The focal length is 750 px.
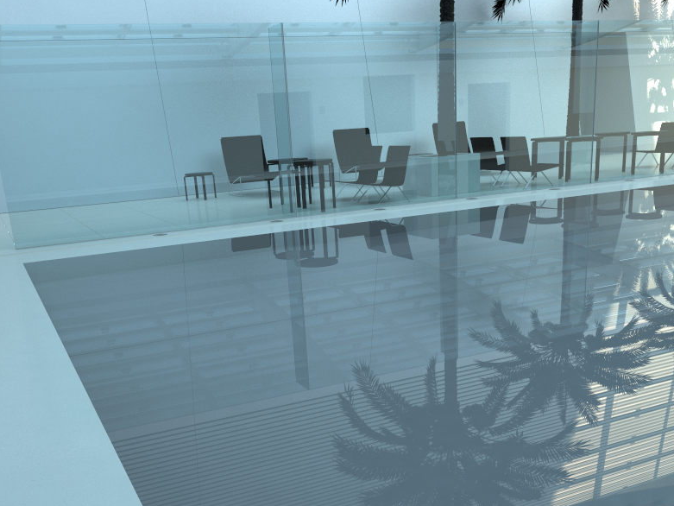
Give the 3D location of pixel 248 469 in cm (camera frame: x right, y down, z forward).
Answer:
(-37, 89, 303)

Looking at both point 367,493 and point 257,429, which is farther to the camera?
point 257,429

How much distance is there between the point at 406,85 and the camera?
11989 millimetres

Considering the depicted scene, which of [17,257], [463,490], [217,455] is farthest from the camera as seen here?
[17,257]

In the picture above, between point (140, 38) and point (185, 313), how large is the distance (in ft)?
18.2

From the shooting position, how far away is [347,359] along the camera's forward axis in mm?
4459

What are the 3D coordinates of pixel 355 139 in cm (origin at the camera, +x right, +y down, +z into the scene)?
(27, -167, 1172)

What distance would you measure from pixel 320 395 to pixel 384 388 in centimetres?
34

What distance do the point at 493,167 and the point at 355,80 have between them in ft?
9.36

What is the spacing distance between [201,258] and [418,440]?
5.65 meters

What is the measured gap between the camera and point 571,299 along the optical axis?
5.62 metres

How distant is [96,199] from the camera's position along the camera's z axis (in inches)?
401

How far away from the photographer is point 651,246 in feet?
24.8

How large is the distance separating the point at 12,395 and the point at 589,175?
11.7 meters

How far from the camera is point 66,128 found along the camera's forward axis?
32.6 feet

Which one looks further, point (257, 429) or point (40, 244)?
point (40, 244)

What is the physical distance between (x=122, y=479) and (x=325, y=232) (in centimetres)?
711

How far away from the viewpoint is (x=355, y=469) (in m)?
2.97

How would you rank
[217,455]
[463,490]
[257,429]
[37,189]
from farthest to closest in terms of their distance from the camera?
1. [37,189]
2. [257,429]
3. [217,455]
4. [463,490]

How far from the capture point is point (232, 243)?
9543mm

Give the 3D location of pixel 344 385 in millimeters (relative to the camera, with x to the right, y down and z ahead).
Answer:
(42, 709, 3999)

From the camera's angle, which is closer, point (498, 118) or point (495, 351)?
point (495, 351)

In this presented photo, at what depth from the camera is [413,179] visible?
12.2 meters
